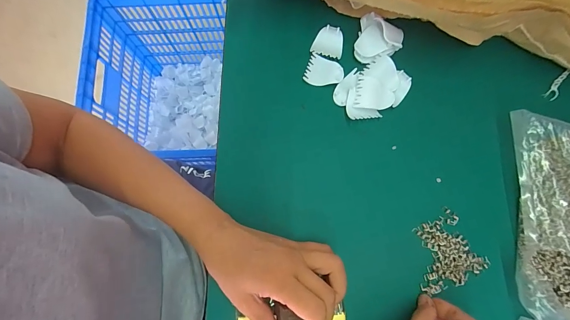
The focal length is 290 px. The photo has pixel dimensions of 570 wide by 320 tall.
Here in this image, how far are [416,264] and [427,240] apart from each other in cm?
2.9

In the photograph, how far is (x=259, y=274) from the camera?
255 millimetres

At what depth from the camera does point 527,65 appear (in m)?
0.362

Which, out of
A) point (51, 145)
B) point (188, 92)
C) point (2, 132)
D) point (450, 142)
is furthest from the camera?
point (188, 92)

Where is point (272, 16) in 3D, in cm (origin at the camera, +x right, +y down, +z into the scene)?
(-1.6, -18.3, 37.2)

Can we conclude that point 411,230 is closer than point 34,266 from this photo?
No

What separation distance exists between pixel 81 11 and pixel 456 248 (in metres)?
1.610

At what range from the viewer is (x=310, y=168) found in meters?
0.343

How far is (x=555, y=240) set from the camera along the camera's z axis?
30.6 centimetres

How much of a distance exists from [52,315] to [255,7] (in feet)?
1.219

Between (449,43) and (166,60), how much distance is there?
95.3 centimetres

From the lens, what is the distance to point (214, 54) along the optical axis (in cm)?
102.9

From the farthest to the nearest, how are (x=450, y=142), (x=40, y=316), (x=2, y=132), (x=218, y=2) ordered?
(x=218, y=2) > (x=450, y=142) > (x=2, y=132) > (x=40, y=316)

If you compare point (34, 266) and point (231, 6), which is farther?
point (231, 6)

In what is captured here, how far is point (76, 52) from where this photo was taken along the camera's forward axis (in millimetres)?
1412

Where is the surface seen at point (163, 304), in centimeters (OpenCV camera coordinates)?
(-15.4, 18.2, 36.8)

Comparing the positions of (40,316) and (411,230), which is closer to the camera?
(40,316)

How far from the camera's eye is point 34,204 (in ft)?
0.678

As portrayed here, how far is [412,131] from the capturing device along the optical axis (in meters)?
0.348

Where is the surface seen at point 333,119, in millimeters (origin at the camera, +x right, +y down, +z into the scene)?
(58, -49, 351)

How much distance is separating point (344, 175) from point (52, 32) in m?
1.626

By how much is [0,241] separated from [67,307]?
0.216 ft

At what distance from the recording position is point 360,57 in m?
0.363
